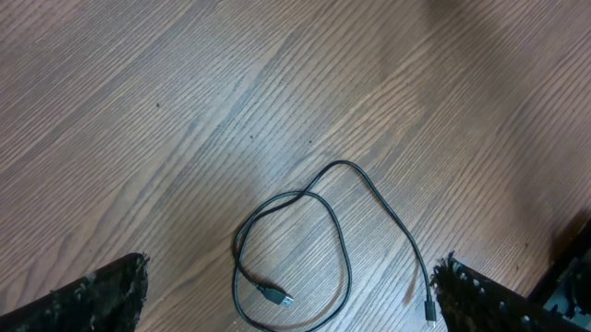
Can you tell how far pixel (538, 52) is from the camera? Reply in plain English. Seen from the camera, pixel (538, 52) lies at a depth of 43 cm.
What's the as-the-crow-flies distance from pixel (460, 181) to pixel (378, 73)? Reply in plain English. As the crow flies, pixel (460, 181) to pixel (378, 73) is 18 cm.
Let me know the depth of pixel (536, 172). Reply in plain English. Pixel (536, 172) sits 43 cm from the camera.
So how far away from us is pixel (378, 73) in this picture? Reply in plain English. Pixel (378, 73) lies at roughly 39 cm from the camera.
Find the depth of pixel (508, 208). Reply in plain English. The picture puts pixel (508, 208) at a depth of 42 cm.
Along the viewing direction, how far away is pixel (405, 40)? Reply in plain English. From where the picture was taken, pixel (405, 40) is about 40 cm away.
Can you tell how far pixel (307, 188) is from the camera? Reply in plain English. The camera's distance to pixel (307, 188) comes out to 37 cm.
